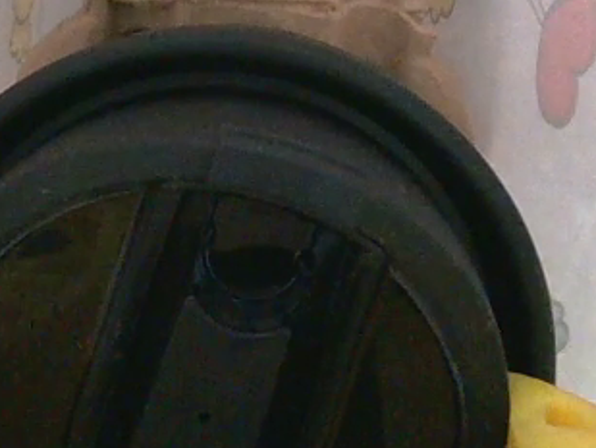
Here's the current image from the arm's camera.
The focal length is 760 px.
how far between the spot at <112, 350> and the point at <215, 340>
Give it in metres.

0.011 metres.

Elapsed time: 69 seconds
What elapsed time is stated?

The stated elapsed time is 69 seconds.

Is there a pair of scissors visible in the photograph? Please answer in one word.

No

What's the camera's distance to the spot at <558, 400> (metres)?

0.089 metres.

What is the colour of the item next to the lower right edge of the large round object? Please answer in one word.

Yellow

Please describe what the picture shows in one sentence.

The picture shows a close view of a round, dark lid resembling that of a drinking cup, with a brown item behind it and a pale, patterned surface in the background.

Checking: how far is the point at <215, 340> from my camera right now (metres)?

0.080 metres.

